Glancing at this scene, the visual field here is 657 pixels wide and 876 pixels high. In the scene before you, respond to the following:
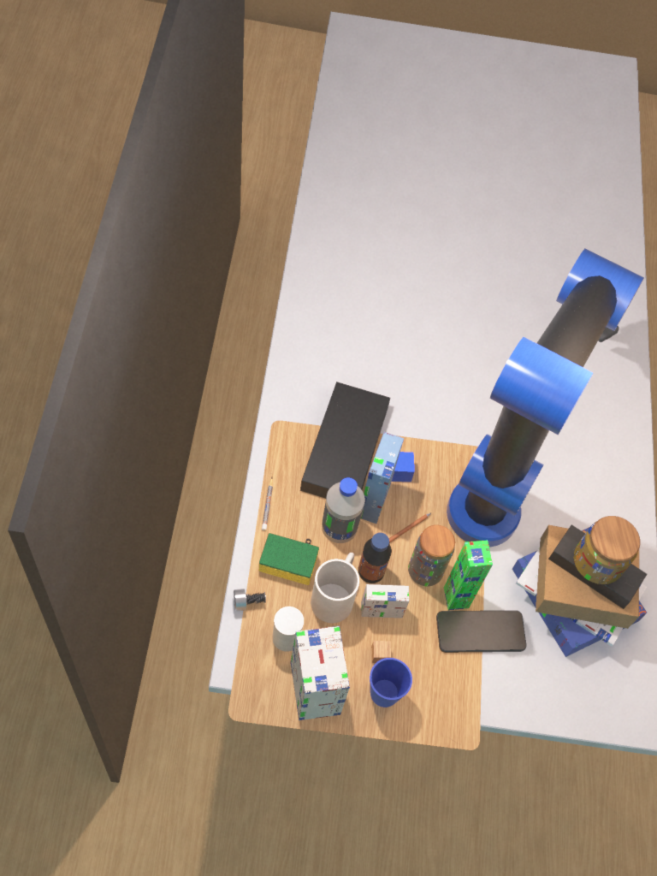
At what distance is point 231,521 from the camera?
2.861 m

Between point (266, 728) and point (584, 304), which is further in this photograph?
point (266, 728)

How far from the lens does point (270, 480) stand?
1.992 m

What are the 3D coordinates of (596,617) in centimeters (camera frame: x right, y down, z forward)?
(46.1, 30.8, 183.1)

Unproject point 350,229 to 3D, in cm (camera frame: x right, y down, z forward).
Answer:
(4.8, -45.4, 232.5)

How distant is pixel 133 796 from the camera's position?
2.488 meters

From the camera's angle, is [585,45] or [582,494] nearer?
[582,494]

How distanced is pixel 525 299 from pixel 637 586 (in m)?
0.731

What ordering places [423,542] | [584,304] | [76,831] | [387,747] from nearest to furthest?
[584,304], [423,542], [76,831], [387,747]

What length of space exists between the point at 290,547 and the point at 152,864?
0.992 metres

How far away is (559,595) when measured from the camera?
71.21 inches

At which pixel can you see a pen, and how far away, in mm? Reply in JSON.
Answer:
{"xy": [409, 527], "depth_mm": 1966}

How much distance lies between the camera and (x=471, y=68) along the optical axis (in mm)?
2617

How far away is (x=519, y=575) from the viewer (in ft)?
6.325

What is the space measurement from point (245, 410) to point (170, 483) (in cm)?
47.5

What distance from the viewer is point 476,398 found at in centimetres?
213.2

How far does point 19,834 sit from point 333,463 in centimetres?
119.8

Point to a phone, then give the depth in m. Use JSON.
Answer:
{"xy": [481, 631], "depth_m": 1.875}

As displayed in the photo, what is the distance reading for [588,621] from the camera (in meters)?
1.853
